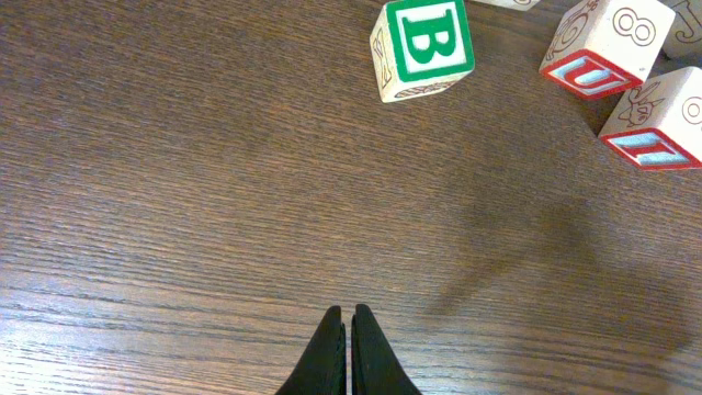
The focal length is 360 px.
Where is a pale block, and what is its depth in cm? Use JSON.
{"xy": [652, 131], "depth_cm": 14.5}
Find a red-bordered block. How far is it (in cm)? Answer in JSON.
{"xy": [584, 71], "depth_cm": 15.1}
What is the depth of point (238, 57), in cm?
15.1
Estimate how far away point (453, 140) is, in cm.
16.3
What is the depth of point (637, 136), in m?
0.153
